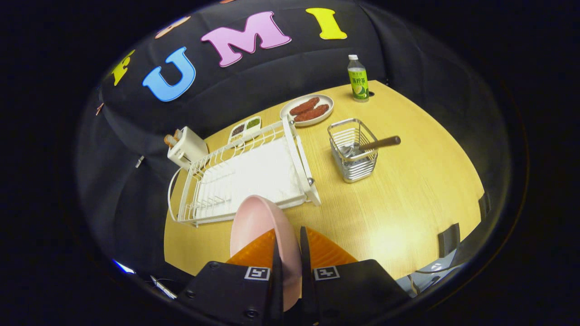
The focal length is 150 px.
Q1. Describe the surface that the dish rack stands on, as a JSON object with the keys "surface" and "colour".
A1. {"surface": "table", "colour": "light wood"}

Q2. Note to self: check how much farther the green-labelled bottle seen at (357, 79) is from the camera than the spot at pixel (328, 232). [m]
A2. 0.115 meters

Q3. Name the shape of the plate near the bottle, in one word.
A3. Round

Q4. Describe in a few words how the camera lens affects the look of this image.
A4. Fisheye distortion with black edges

